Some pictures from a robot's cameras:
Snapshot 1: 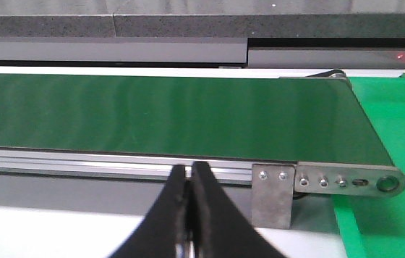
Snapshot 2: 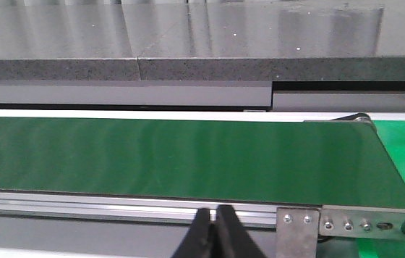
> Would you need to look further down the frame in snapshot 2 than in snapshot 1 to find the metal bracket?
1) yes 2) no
1)
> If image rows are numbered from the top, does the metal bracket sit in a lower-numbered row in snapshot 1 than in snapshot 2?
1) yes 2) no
1)
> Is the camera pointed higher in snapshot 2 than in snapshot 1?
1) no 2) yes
2)
